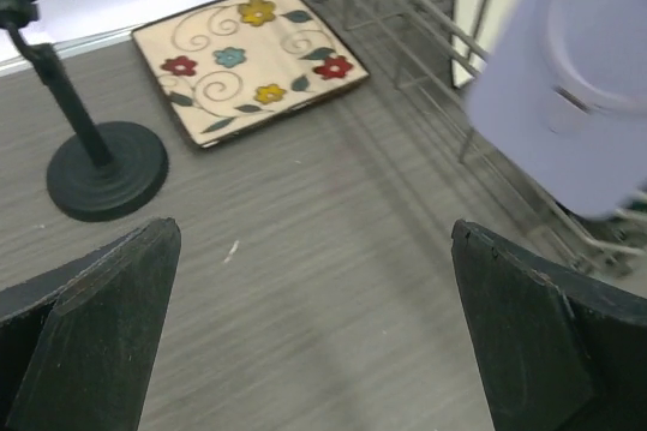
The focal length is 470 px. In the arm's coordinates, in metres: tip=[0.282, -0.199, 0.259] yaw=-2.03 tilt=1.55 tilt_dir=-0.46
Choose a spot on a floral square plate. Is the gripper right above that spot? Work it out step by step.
Floral square plate: at (238, 61)
Where the gripper would land: (315, 408)
Error right in the image: about -0.090 m
Error up in the image: about 0.360 m
Image right, in the arm's axes = (cos(yaw), sin(yaw)) = (cos(-2.03), sin(-2.03)) = (-0.443, -0.896)
Image up, in the arm's axes = (-sin(yaw), cos(yaw)) = (0.896, -0.443)
Move = error right * image right + error up * image up = -0.090 * (-0.443, -0.896) + 0.360 * (0.896, -0.443) = (0.362, -0.079) m
Goal = tip + move = (0.282, -0.199) + (0.362, -0.079) = (0.644, -0.278) m
Distance to move = sqrt(0.362^2 + (-0.079)^2) = 0.371 m
Lined up (within 0.02 m)? 0.371 >= 0.02, so no
